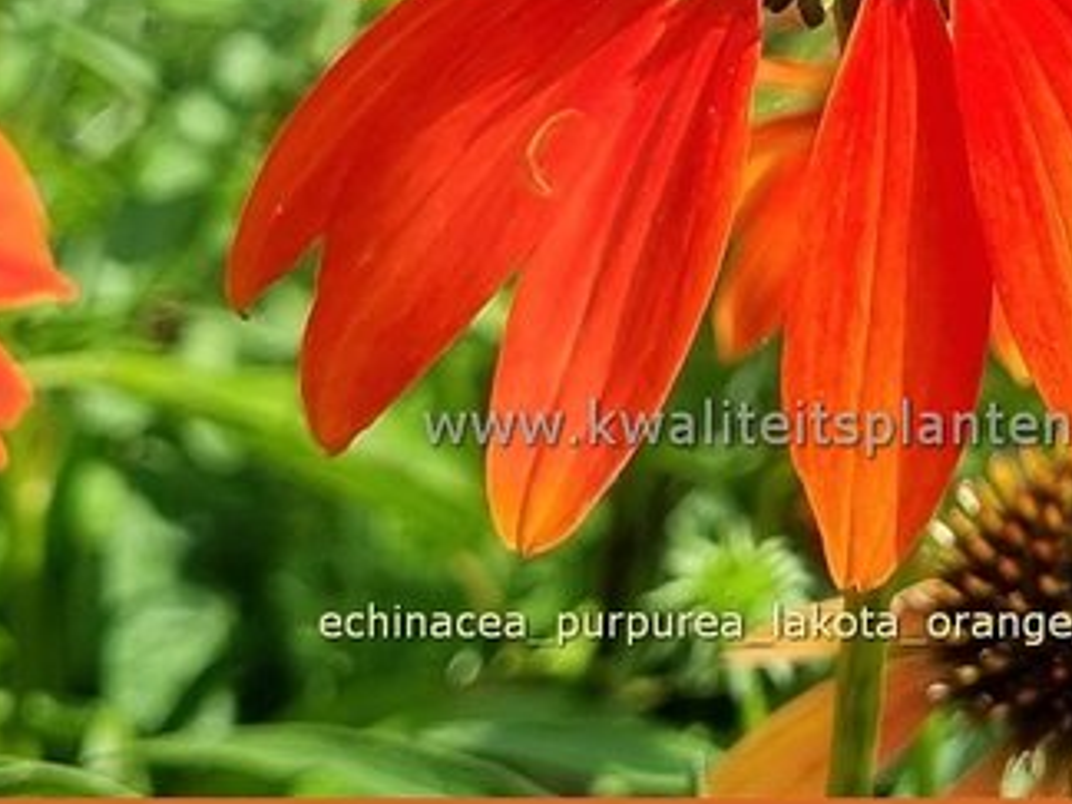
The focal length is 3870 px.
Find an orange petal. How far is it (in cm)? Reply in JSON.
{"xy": [888, 286], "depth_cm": 23.9}
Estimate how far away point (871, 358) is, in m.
0.237
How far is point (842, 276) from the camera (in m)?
0.239
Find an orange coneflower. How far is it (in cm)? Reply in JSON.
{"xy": [964, 97], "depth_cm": 24.5}
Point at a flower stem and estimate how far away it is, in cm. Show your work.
Position in the image: (858, 706)
Opposite edges: (848, 795), (868, 590)
Size in pixels = sqrt((868 - 848)^2 + (795 - 590)^2) = 206 px
True size ≈ 1.3 cm
Distance = focal length * true size / size in pixels = 3870 * 1.3 / 206 = 24.4 cm
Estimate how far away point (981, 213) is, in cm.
24.1
